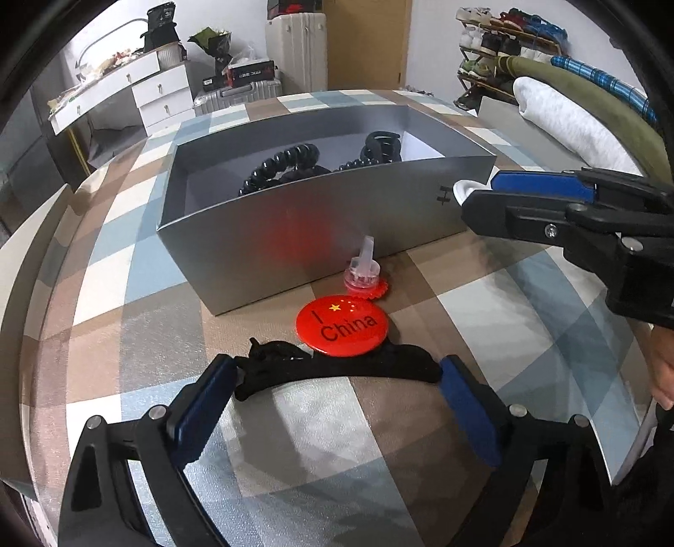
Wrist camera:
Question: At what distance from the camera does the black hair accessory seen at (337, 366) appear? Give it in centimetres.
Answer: 10.9cm

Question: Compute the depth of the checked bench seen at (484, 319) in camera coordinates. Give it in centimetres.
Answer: 13.2cm

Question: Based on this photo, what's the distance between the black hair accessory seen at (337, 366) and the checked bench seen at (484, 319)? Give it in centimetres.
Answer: 8.9cm

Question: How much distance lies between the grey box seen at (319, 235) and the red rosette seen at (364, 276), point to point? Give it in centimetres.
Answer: 3.1cm

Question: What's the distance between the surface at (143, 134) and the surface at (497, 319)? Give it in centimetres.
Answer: 195.7cm

